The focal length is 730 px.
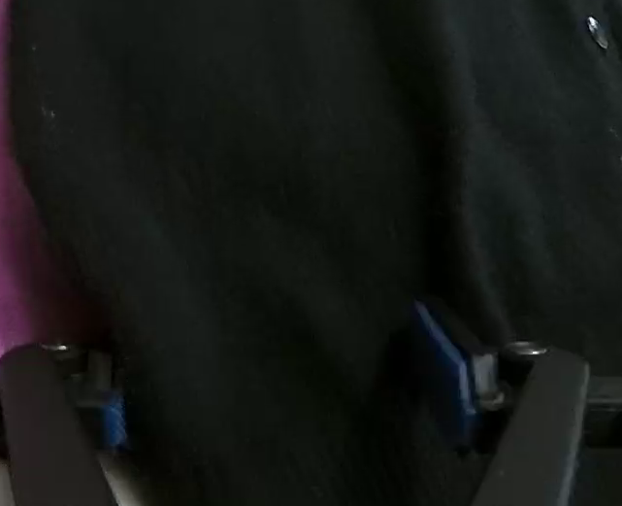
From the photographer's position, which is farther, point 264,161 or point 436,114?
point 436,114

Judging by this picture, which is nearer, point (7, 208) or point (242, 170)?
point (7, 208)

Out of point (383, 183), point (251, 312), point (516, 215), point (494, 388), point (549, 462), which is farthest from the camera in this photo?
point (516, 215)

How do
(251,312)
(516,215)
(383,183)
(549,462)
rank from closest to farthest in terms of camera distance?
(549,462)
(251,312)
(383,183)
(516,215)

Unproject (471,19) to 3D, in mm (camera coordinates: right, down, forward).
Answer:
(45, -64, 193)

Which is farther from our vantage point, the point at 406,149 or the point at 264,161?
the point at 406,149

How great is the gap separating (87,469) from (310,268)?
73 millimetres

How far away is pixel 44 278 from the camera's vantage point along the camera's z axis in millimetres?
117

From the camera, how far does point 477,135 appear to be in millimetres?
172

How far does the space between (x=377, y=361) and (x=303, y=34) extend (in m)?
0.074

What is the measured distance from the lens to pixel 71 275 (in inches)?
4.44

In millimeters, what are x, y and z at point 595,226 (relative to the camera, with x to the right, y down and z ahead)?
(81, -6, 196)

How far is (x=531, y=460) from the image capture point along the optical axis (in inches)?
2.99

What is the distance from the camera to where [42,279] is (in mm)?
116

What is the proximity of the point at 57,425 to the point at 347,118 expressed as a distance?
9.7cm

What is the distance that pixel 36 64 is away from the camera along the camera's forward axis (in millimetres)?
119

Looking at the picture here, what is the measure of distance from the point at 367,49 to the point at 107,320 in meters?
0.093

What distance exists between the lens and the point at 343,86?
0.157 meters

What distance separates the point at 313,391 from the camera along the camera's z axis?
0.132 meters

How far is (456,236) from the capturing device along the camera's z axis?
15.6cm

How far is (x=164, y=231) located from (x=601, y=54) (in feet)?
0.594

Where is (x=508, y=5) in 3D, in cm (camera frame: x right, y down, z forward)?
(6.2, -7.5, 21.0)

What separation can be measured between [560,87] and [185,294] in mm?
143
